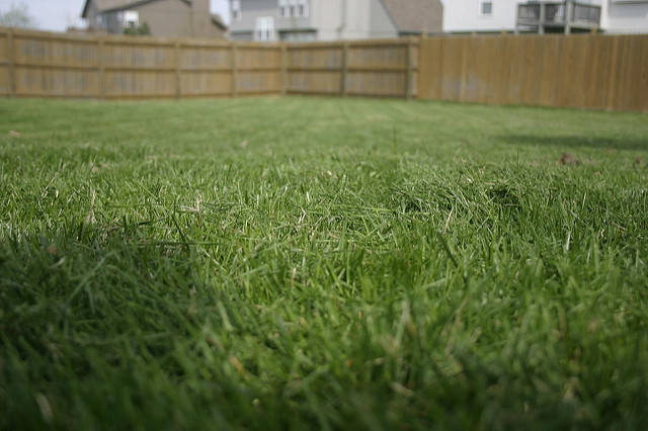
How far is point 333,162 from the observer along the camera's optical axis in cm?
382

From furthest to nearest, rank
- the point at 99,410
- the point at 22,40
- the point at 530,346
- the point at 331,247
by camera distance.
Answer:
the point at 22,40, the point at 331,247, the point at 530,346, the point at 99,410

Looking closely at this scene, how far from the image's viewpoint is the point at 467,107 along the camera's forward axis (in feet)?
55.5

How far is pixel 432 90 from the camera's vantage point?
65.7 ft

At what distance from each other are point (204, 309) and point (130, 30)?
47716mm

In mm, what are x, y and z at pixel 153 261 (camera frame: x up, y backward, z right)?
(-137, -1657, -507)

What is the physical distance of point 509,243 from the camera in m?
2.06

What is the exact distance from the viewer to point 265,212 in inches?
85.7

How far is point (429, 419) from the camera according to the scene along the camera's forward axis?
979 millimetres

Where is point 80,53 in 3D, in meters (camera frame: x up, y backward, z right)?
(5.20, -17.86, -7.80)

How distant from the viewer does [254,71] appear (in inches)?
859

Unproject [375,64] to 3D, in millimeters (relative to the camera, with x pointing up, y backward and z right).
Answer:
(5682, -20938, 1919)

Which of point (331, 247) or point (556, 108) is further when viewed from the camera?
point (556, 108)

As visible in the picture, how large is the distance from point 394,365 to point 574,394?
0.34 m

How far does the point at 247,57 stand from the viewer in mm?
21516

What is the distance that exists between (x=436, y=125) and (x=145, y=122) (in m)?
5.40

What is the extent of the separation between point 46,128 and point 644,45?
617 inches

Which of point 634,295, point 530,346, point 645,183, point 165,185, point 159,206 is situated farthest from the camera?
point 645,183

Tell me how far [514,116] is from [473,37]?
6.24 meters

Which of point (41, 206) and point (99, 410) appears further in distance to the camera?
point (41, 206)

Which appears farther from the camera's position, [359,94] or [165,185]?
[359,94]

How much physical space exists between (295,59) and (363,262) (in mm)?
21863

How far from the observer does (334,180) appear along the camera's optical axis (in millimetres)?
2930
